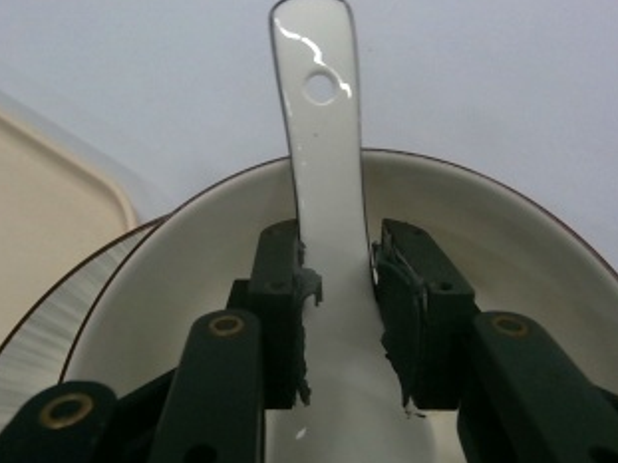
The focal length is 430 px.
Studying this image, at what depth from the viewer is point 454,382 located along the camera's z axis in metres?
0.076

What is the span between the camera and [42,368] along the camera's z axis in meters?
0.132

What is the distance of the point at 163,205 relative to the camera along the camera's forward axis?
0.174m

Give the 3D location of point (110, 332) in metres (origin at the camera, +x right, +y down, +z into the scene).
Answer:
(-0.040, 0.021, 0.087)

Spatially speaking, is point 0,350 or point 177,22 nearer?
point 0,350

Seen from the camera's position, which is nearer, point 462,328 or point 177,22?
point 462,328

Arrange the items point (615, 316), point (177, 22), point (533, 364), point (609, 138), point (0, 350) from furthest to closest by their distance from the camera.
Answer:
point (177, 22) > point (609, 138) > point (0, 350) > point (615, 316) > point (533, 364)

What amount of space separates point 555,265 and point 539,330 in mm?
26

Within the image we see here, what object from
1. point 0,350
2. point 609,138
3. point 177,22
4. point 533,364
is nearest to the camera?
point 533,364

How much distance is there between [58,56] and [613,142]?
248 millimetres

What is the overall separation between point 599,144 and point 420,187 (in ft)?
0.400

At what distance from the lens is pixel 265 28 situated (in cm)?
20.2

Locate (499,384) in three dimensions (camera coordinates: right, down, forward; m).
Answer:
(0.026, 0.021, 0.060)

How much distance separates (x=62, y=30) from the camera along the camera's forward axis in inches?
8.21

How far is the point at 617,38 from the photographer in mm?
189

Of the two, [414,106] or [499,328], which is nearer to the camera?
[499,328]

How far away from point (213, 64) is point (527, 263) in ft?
0.526

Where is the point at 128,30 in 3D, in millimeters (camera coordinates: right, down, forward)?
(-87, -97, 206)

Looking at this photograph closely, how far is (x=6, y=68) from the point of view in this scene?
20.2cm

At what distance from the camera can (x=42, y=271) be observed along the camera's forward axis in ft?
0.540

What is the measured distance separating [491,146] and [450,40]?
5.5 cm

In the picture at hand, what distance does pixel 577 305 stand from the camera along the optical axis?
90 mm

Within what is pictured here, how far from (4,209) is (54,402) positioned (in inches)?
5.97
